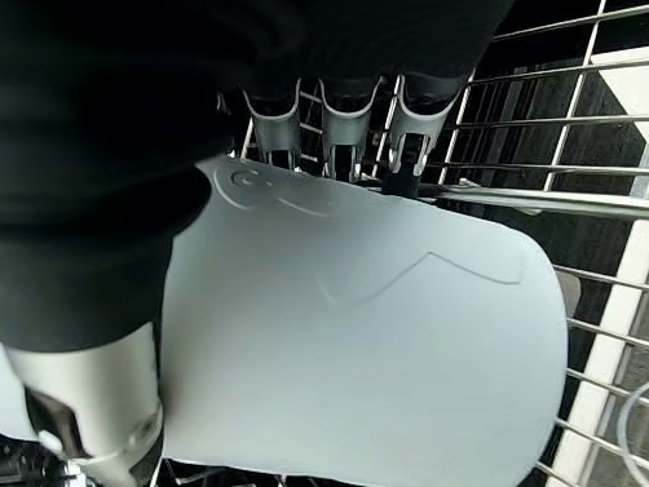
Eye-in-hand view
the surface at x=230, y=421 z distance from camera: 104 millimetres.
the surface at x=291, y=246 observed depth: 109 millimetres.
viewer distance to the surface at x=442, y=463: 118 millimetres.
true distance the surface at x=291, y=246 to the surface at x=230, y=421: 48 millimetres.
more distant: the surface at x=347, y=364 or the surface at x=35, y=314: The surface at x=347, y=364.
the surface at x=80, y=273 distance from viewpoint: 57 millimetres.
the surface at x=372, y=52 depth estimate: 75 millimetres.
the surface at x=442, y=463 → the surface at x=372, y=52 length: 110 millimetres.
